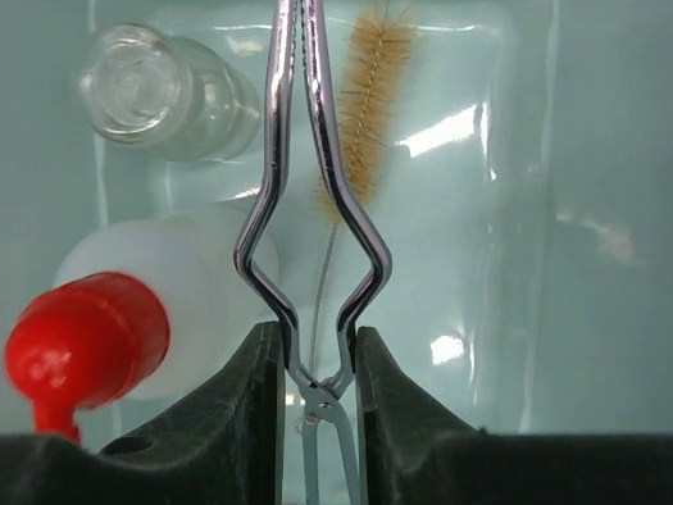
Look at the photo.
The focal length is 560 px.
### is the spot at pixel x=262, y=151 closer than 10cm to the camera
no

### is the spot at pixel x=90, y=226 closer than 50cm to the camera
yes

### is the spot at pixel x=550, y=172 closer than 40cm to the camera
yes

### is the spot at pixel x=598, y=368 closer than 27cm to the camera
yes

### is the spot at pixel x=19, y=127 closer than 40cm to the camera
yes

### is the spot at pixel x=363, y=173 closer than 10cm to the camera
no

